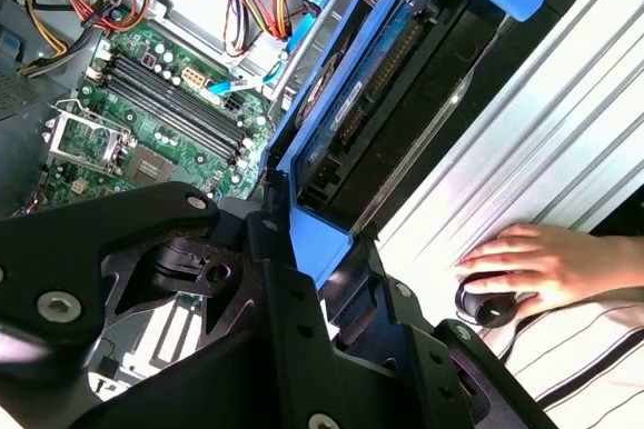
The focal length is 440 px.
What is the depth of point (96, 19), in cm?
33.5
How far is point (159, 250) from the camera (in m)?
0.10
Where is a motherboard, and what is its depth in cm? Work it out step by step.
Location: (146, 122)
Endpoints: (59, 116), (268, 107)
Span in the image = √((268 − 59)² + (116 − 107)²) = 209 px
Real span ≈ 18.7 cm
Depth = focal length × real span ÷ span in the image = 440 × 18.7 ÷ 209 = 39.4 cm
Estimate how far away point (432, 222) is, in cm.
47.9
